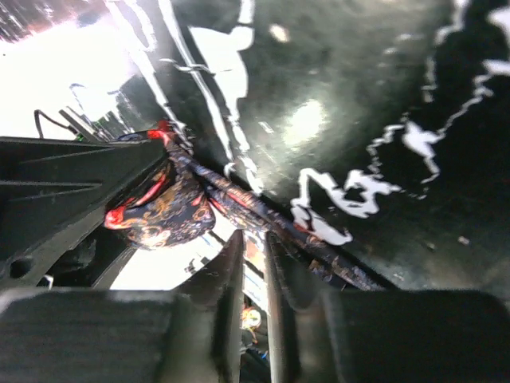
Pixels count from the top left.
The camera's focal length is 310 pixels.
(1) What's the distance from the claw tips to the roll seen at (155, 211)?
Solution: 48 mm
